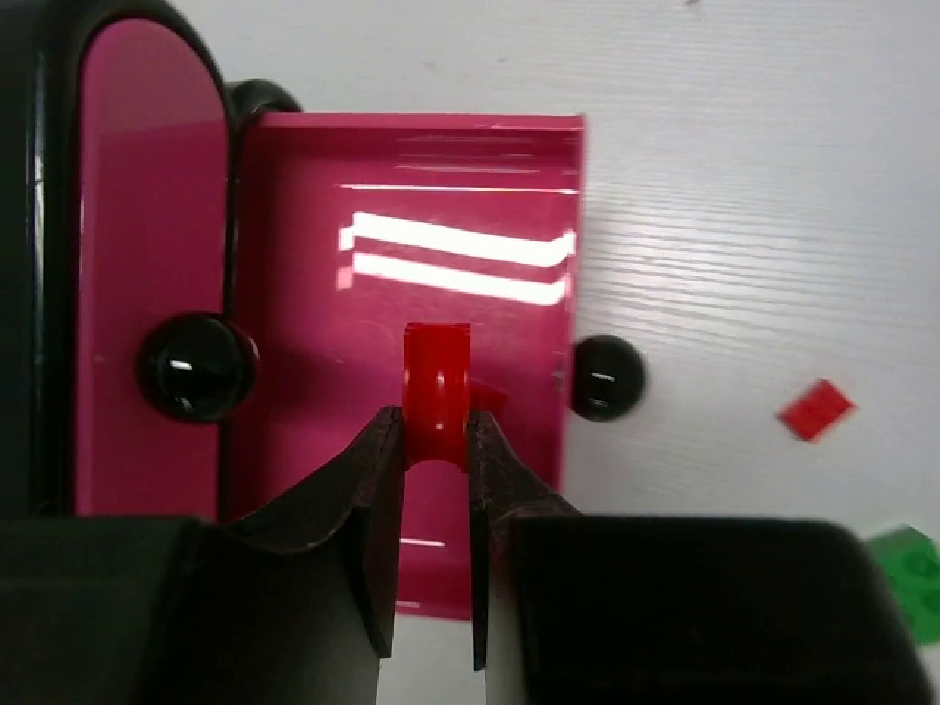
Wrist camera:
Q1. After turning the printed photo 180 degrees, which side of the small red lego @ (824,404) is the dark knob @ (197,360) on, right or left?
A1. Right.

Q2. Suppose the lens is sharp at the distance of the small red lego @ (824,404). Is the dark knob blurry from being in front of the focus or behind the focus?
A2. In front of the focus.

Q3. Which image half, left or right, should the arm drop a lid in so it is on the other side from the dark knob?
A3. Right.

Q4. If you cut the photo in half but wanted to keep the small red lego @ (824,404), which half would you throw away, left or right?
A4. Left.

